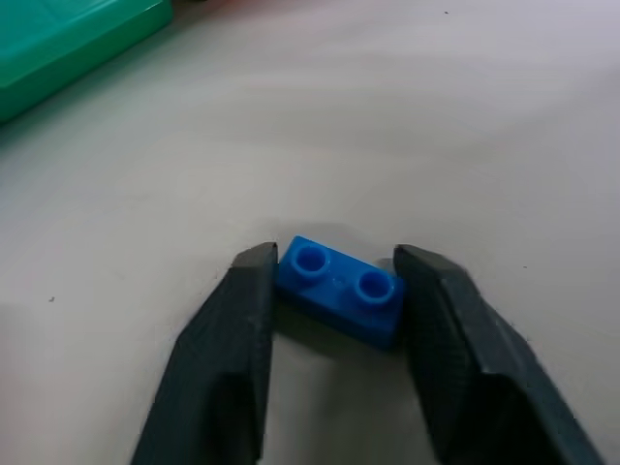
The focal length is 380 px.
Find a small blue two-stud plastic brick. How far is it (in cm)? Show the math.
Location: (341, 290)
Endpoints: (279, 265), (401, 317)
Span in the image = √((401 - 279)² + (317 - 265)²) = 133 px
True span ≈ 3.4 cm
Depth = focal length · true span / span in the image = 380 · 3.4 / 133 = 9.7 cm
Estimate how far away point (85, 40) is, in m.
0.145
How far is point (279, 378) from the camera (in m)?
0.087
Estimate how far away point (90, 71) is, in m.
0.168
